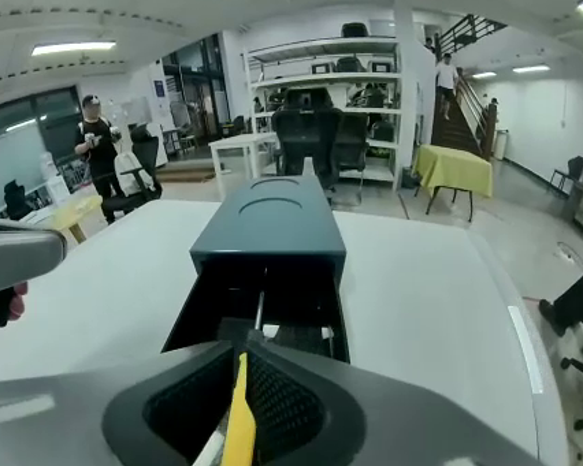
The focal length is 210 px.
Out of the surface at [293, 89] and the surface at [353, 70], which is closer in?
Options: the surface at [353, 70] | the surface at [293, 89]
the surface at [293, 89]
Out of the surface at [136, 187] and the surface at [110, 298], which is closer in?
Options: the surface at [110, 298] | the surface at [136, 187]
the surface at [110, 298]
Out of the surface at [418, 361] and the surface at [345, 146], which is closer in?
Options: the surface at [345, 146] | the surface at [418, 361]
the surface at [418, 361]
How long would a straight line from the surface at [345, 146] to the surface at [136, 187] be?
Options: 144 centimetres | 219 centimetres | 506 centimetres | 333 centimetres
219 centimetres
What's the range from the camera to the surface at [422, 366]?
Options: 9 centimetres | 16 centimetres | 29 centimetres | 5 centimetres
16 centimetres
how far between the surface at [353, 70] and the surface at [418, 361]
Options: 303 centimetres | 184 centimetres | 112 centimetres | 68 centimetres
303 centimetres
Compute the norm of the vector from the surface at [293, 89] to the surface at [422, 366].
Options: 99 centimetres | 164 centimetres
164 centimetres
